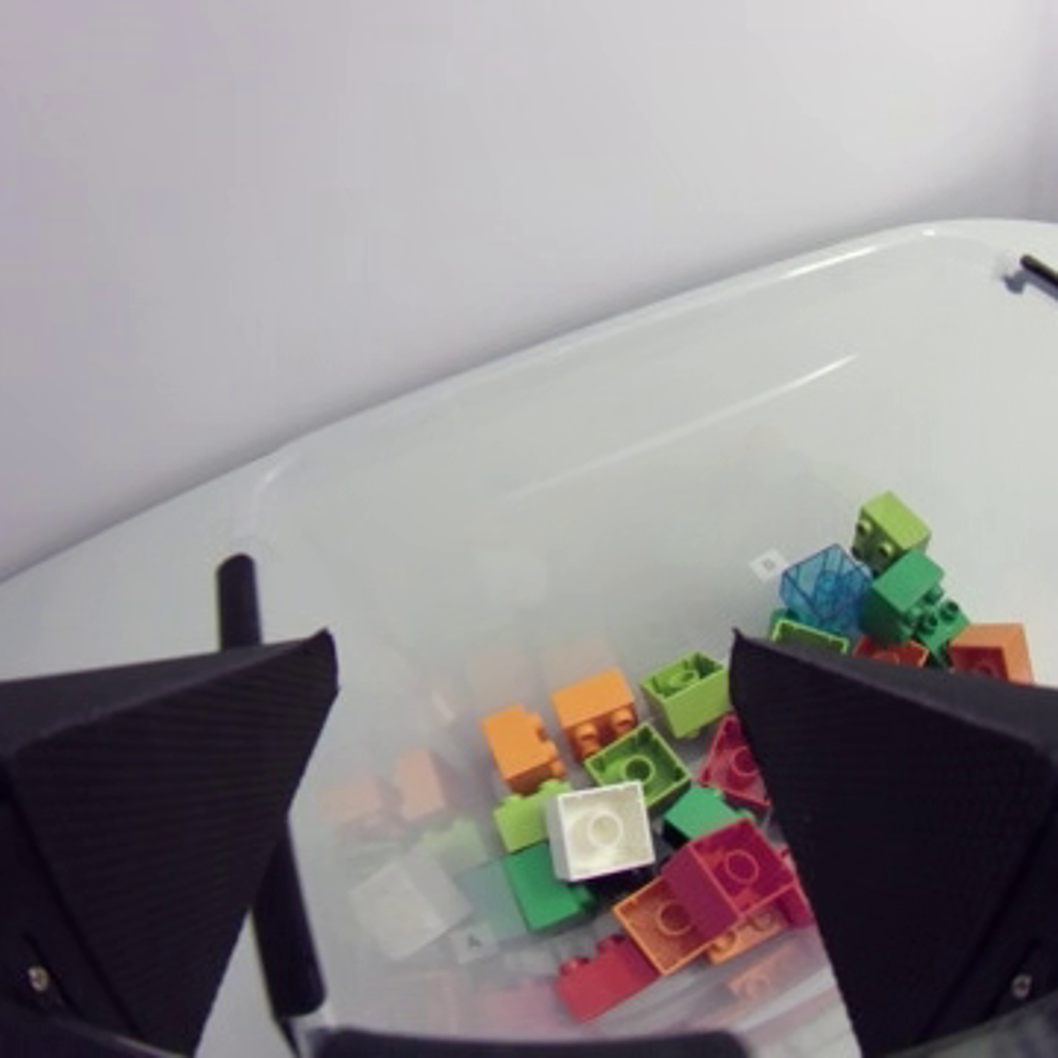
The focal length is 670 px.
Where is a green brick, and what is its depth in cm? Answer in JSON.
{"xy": [686, 689], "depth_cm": 26.3}
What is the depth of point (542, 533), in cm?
21.8
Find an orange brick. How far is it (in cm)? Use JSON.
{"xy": [595, 706], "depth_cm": 26.0}
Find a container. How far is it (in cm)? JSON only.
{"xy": [536, 527], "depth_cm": 21.6}
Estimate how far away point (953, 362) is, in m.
0.231
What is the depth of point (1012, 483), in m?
0.220
